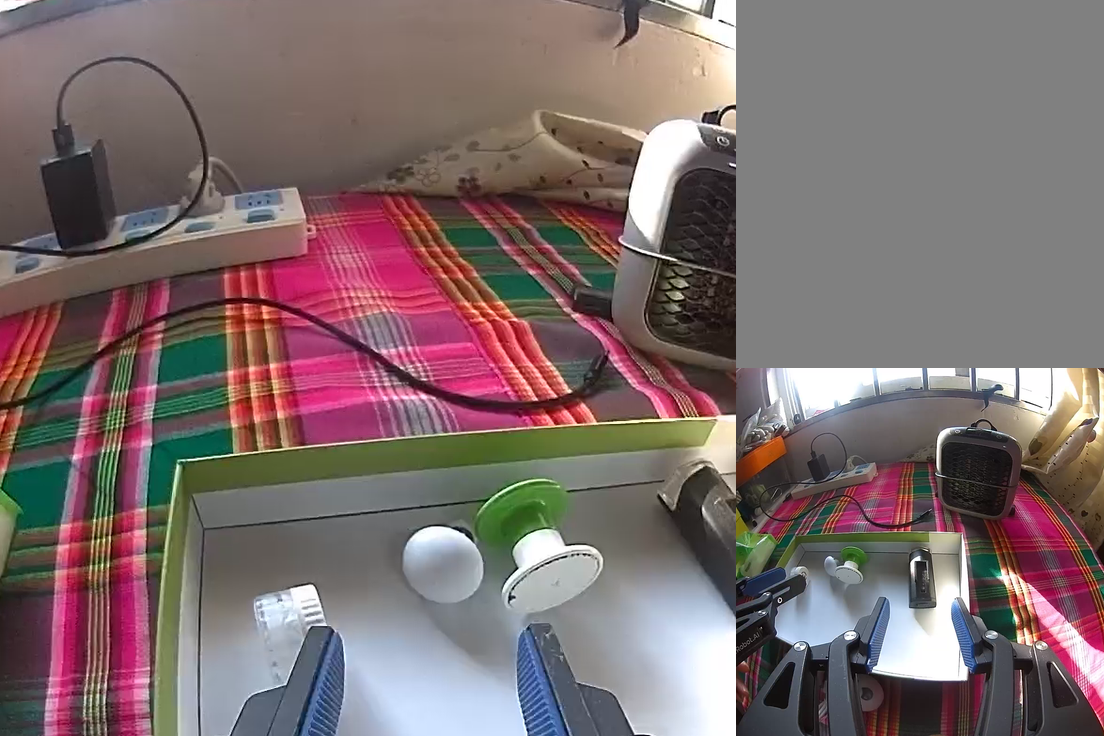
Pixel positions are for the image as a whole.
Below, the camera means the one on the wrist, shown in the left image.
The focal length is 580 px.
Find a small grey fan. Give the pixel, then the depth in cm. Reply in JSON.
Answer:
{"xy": [730, 250], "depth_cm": 24.4}

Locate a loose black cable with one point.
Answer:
[362, 345]

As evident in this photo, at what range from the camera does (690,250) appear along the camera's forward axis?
25.1 cm

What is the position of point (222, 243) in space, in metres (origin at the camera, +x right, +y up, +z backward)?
(-0.093, 0.083, -0.363)

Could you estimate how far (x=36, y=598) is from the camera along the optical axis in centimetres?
17.6

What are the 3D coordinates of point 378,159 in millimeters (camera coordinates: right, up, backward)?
(6, 194, -513)

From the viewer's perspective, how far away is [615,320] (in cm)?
29.8

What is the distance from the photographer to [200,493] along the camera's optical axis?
18.9cm

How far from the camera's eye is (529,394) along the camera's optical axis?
0.868 ft

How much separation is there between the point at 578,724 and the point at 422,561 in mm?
98

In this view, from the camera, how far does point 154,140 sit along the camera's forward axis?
466mm

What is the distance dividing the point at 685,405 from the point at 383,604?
0.18 meters

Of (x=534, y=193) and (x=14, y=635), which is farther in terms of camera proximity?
(x=534, y=193)

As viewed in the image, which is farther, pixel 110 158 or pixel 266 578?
pixel 110 158

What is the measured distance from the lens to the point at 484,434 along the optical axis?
19.0 centimetres

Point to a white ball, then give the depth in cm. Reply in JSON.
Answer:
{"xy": [442, 564], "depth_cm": 16.7}

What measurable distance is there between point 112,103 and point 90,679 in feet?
1.51

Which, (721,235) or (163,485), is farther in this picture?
(721,235)

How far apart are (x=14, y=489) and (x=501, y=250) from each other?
1.105ft

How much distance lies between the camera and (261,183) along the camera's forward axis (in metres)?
0.51

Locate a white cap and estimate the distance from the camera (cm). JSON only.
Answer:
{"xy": [311, 604], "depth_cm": 15.0}
